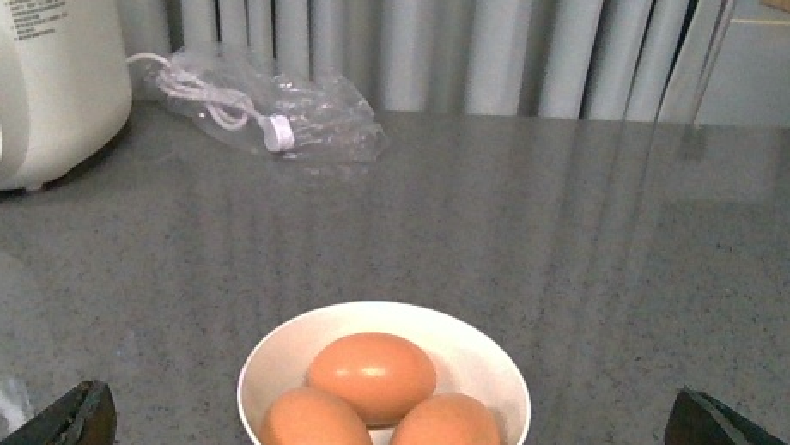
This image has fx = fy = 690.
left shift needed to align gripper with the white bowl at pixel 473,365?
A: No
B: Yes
A
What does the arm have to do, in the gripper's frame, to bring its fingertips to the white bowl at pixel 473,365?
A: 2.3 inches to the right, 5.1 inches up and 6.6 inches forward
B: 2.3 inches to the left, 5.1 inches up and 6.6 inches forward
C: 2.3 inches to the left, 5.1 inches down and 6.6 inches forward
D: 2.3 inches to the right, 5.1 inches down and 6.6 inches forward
D
